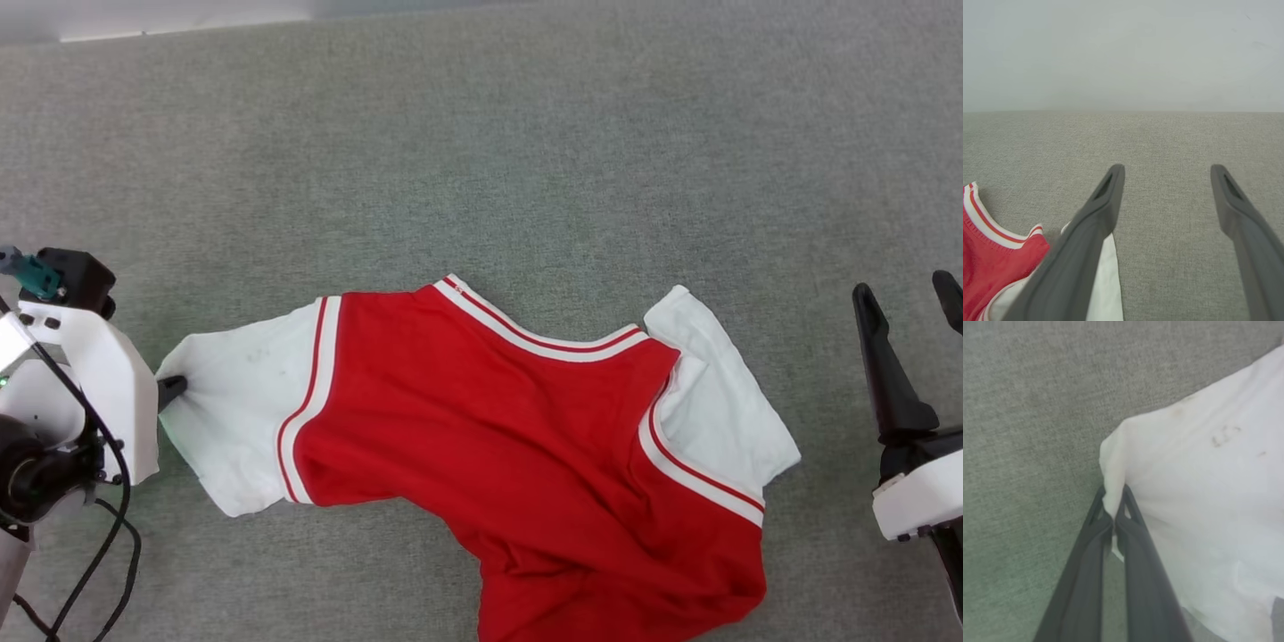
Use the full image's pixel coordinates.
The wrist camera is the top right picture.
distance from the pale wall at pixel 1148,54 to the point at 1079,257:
20.2 inches.
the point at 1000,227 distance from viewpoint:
9.6 inches.
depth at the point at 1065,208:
9.7 inches.
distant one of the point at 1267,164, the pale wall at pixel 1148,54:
The pale wall at pixel 1148,54.
